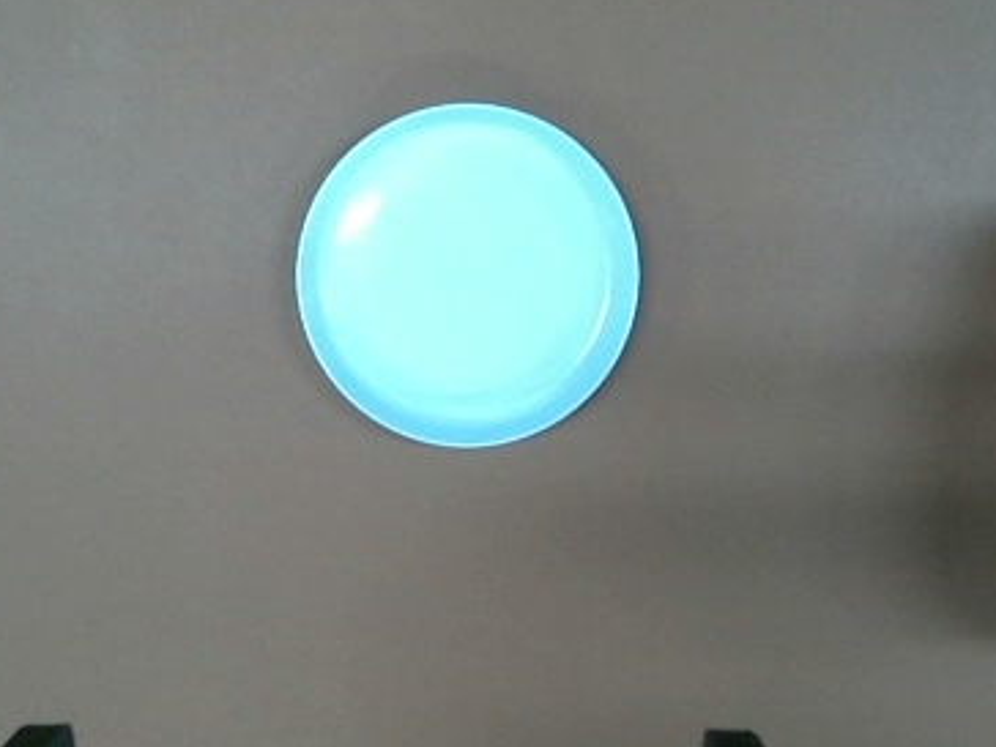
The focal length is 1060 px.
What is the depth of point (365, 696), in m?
0.62
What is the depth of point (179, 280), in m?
0.60
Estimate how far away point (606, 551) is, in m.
0.61
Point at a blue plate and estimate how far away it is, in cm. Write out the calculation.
Location: (466, 274)
Edges: (347, 396), (589, 154)
Size in the image = √((589 − 347)² + (396 − 154)²) = 342 px
Real size ≈ 18.7 cm
Distance = focal length × real size / size in the image = 1060 × 18.7 / 342 = 58.0 cm
